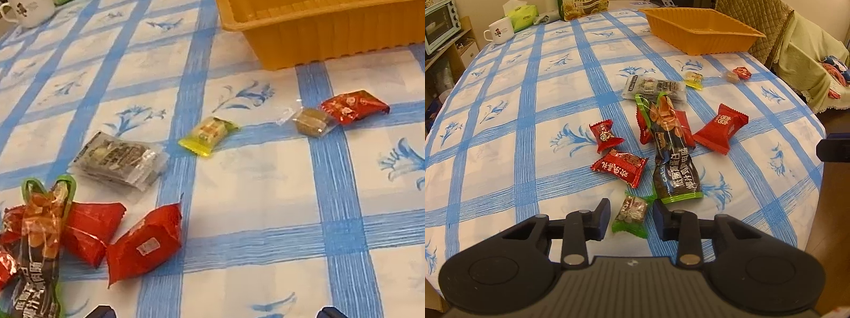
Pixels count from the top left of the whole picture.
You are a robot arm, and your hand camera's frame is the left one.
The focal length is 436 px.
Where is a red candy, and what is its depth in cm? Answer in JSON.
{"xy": [354, 107], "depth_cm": 32.1}
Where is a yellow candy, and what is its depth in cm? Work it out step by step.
Location: (208, 134)
Edges: (190, 152), (222, 119)
Apparent size = √((222 - 190)² + (152 - 119)²) = 46 px
Real size ≈ 3.8 cm
Depth = focal length × real size / apparent size = 436 × 3.8 / 46 = 36.0 cm
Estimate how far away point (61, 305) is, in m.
0.284
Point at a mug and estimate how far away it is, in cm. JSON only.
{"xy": [28, 4], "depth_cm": 74.8}
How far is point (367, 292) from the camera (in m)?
0.235
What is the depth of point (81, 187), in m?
0.368
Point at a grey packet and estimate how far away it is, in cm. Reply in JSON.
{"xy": [120, 160], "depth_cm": 34.2}
